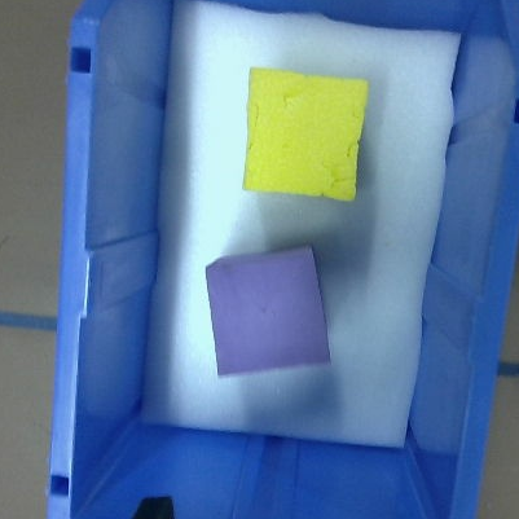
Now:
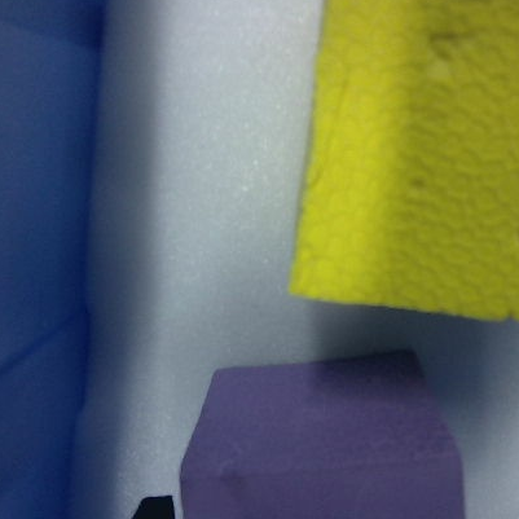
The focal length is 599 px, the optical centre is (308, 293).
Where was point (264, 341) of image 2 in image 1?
[241, 240]
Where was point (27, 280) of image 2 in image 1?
[138, 202]
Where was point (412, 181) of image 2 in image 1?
[283, 145]
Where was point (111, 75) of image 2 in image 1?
[168, 120]
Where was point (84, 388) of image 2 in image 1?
[156, 268]
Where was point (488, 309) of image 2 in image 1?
[314, 190]
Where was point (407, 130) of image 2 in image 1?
[279, 128]
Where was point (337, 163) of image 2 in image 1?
[256, 140]
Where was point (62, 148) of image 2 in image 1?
[150, 150]
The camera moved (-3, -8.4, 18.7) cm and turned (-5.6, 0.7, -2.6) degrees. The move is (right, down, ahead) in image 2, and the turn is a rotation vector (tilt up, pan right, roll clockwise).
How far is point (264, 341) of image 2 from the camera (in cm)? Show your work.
Same point in image 1: (241, 240)
Lens distortion: small
Without the rotation = (241, 240) rotated by (5.6, -0.7, 2.6) degrees = (236, 177)
Disparity in y = 177 - 341 = -164 px
Pixels from centre = 177 - 293 = -116 px
Depth = (focal length × move down - pixels from centre × move ahead) / disparity = (599 × (-8.4) - (-116) × 18.7) / (-164) = (-5031.6 - (-2169.2)) / (-164) = -2862.4 / (-164) = 17.5 cm
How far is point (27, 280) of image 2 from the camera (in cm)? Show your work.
Same point in image 1: (138, 202)
Lens distortion: small
Without the rotation = (138, 202) rotated by (5.6, -0.7, 2.6) degrees = (132, 133)
Disparity in y = 133 - 280 = -147 px
Pixels from centre = 133 - 293 = -160 px
Depth = (focal length × move down - pixels from centre × move ahead) / disparity = (599 × (-8.4) - (-160) × 18.7) / (-147) = (-5031.6 - (-2992)) / (-147) = -2039.6 / (-147) = 13.9 cm
